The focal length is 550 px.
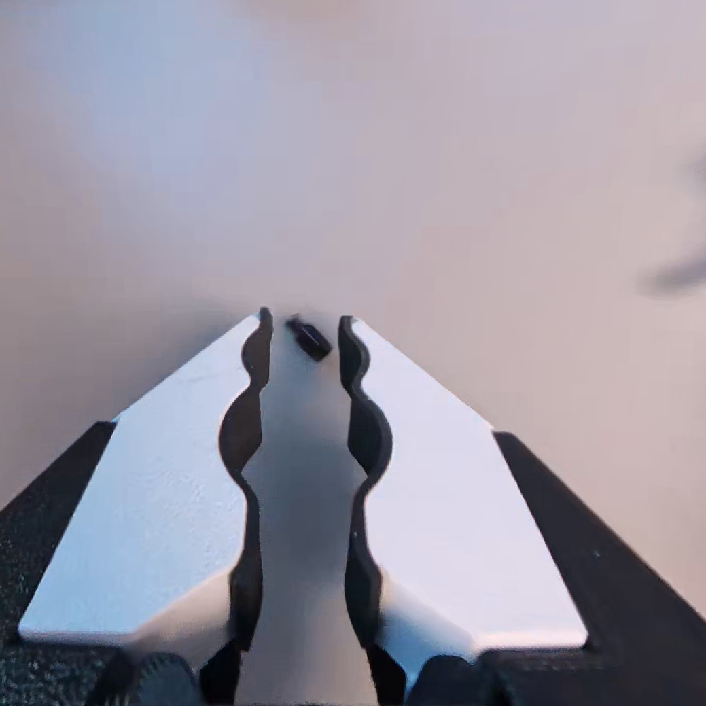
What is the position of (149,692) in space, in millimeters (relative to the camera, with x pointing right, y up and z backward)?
(-22, -36, -54)

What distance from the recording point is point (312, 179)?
181 millimetres

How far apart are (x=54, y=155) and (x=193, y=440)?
20.7cm

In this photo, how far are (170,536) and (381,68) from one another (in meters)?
0.154

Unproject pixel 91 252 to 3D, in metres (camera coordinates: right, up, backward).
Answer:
(-0.112, 0.042, -0.224)

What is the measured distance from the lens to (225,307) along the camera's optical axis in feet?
0.639

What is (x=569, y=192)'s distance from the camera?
5.89 inches

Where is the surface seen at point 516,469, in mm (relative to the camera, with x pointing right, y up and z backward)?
(25, -19, -88)

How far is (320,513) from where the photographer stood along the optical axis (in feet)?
0.577

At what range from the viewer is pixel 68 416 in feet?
0.745

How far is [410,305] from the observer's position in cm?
16.6

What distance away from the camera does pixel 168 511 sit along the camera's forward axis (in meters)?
0.076

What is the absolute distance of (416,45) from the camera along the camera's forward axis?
0.552ft

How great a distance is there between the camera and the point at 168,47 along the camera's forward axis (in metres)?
0.209
